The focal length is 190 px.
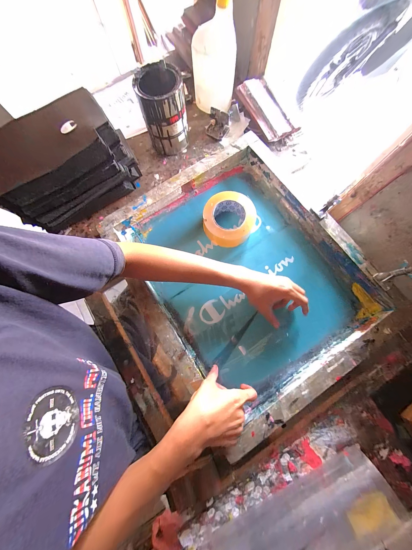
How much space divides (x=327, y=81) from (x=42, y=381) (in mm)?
1812

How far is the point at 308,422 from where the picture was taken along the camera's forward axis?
383 mm

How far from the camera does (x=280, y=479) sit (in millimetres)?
352

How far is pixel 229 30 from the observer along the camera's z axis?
0.406 metres

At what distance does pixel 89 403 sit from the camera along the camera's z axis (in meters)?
0.254

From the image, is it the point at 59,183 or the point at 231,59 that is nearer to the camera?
the point at 59,183

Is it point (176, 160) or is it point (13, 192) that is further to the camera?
point (176, 160)

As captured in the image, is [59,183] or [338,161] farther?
[338,161]

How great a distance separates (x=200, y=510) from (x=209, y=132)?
87.8cm

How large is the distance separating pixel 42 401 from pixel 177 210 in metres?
0.441

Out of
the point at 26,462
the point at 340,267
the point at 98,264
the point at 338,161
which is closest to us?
the point at 26,462

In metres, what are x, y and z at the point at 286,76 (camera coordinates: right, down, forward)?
(0.419, -1.032, 0.986)

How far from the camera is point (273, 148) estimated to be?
53.3 centimetres

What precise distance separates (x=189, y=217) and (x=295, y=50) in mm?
1068

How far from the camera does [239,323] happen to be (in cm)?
42.7

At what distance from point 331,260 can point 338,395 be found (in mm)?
294

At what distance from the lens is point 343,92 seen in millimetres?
1202

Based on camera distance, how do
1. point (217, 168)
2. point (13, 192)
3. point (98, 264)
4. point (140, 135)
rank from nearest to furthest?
point (98, 264) → point (13, 192) → point (217, 168) → point (140, 135)

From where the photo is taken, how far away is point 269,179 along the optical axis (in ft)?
1.597

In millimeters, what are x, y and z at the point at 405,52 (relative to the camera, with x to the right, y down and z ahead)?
(1065, -1182, 1015)

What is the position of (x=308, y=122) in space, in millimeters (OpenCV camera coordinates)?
(738, -1090, 1354)

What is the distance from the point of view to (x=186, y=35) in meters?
0.556

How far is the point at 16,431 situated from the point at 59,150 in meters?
0.482
